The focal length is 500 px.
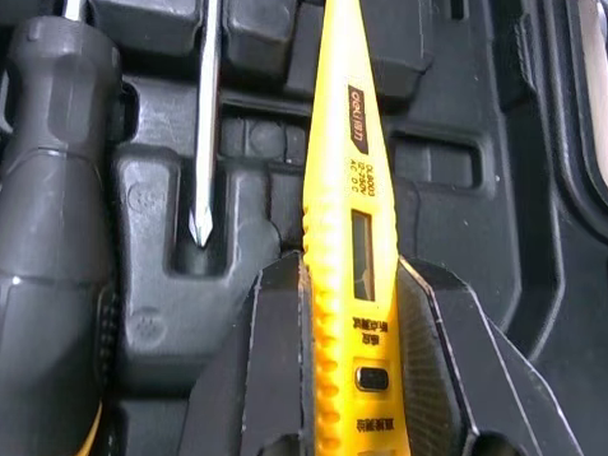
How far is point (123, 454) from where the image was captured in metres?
0.091

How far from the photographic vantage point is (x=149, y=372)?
0.301 ft

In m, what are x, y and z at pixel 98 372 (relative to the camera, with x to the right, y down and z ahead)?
(-0.036, 0.025, 0.086)

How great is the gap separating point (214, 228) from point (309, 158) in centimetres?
2.5

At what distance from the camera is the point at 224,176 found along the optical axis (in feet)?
0.353

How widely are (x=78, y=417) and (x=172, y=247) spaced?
35 millimetres

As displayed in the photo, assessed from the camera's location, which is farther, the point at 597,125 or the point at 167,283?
the point at 597,125

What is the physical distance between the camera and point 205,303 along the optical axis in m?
0.096

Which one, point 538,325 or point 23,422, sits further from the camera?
point 538,325

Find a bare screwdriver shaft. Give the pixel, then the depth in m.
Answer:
(208, 106), 0.111 m

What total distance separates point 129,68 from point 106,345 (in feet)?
0.206

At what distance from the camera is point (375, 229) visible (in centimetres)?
9.7

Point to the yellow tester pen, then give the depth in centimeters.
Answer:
[349,206], 9.6 centimeters

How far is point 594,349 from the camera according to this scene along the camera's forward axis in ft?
0.392

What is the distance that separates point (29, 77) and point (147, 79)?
0.026 meters

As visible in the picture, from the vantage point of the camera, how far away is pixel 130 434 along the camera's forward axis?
9.2 centimetres

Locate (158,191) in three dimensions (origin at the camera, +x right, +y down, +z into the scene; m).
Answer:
(-0.029, -0.007, 0.101)

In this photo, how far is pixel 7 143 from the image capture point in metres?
0.098

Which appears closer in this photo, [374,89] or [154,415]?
[154,415]
